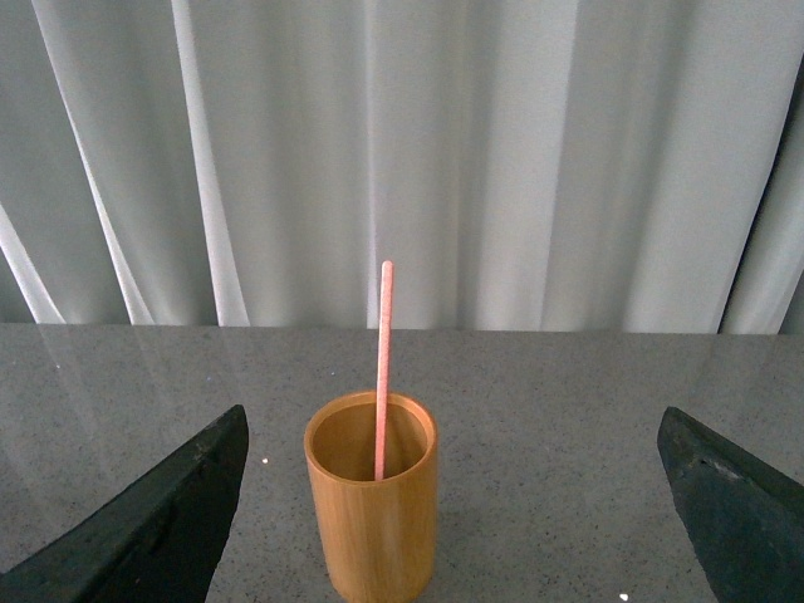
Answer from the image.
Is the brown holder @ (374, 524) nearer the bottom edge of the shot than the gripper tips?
yes
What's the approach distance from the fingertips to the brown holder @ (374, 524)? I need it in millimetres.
about 116 millimeters
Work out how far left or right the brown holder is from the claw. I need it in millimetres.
25 millimeters left
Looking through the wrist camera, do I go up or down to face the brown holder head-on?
down
